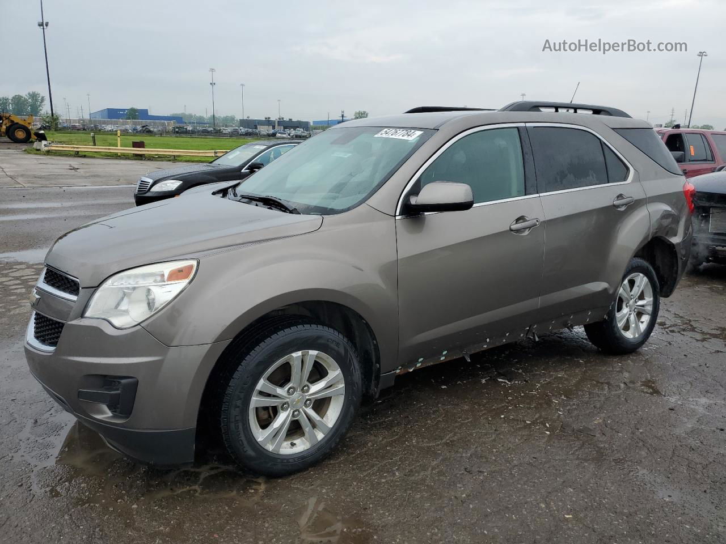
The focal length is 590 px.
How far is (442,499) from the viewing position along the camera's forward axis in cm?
277

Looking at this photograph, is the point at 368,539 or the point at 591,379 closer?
the point at 368,539

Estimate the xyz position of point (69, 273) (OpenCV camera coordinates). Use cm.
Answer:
(-136, 1, 273)

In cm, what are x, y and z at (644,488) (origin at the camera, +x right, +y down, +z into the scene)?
(138, 106, 289)

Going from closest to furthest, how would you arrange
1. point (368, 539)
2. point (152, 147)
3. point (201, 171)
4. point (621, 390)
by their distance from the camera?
1. point (368, 539)
2. point (621, 390)
3. point (201, 171)
4. point (152, 147)

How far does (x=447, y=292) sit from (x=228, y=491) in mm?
1545

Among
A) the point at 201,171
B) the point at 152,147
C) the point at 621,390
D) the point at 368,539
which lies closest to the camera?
the point at 368,539

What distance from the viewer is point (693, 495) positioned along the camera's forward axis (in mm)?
2848

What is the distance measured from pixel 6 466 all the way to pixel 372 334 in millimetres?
1968

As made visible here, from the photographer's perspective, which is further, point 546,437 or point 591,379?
point 591,379

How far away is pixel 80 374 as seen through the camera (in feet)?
8.36

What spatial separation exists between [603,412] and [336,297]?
197 centimetres

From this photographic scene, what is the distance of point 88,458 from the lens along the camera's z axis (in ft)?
10.1

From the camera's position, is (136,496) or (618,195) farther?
(618,195)

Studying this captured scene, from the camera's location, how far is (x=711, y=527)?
8.58 feet

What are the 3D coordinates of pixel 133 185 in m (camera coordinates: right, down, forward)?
(-6.72, -2.53, 17.25)

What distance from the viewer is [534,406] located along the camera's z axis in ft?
12.3

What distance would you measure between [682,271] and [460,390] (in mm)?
2282

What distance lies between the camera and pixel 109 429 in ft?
8.45

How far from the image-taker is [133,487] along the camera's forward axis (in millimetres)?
2836

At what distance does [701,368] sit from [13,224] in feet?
32.9

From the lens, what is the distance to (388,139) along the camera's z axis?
362 cm

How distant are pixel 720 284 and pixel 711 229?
749 mm
